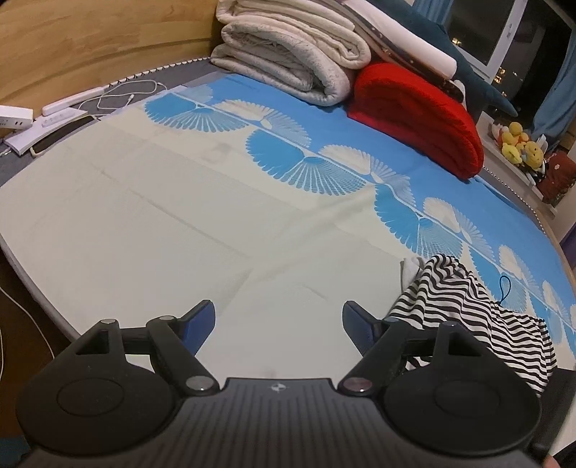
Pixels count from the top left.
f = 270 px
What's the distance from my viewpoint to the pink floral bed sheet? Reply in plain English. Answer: This image doesn't seem to have a pink floral bed sheet in it.
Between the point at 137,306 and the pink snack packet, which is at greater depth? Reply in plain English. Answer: I can't see the pink snack packet here.
Compute the depth of the red blanket in camera coordinates. Reply in plain English. Answer: The camera is 29.2in from the red blanket.
Any phone in view? Yes or no? Answer: yes
What is the Euclidean distance between the point at 67,233 and the point at 283,307? Reply in plain English. Answer: It comes to 12.0in.
Looking at this photo, what's the depth of the point at 297,48? Reply in plain English. Answer: 28.2in, roughly.
